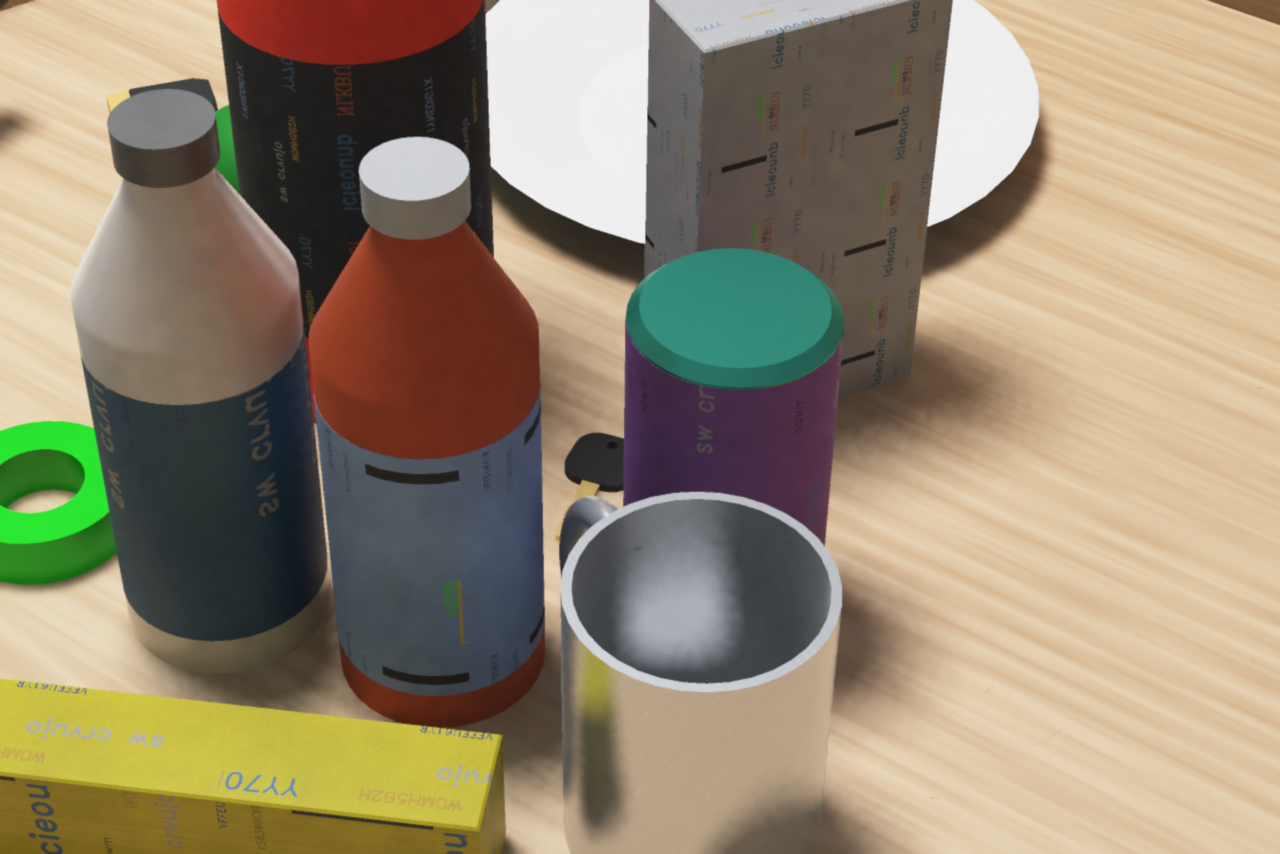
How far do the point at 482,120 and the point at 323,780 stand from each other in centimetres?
24.5

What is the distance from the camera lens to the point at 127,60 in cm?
103.9

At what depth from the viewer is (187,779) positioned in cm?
67.5

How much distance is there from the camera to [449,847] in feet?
2.20

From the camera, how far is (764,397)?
2.294ft

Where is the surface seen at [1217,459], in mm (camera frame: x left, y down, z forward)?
(-206, 12, 852)

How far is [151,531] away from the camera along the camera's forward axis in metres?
0.73

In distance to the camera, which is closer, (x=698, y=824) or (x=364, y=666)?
(x=698, y=824)

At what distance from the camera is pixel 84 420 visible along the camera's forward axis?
86.0cm

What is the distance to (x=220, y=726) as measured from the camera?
69.0 centimetres

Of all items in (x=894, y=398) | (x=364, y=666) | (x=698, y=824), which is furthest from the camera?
(x=894, y=398)

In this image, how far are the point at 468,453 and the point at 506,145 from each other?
1.012 ft

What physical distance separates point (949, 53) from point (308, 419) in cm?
40.7

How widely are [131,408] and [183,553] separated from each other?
0.06m

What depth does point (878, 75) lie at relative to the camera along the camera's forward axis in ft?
2.57

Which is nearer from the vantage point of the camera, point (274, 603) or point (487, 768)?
point (487, 768)

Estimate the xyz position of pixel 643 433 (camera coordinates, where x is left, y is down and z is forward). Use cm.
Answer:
(-0.1, 0.2, 72.6)
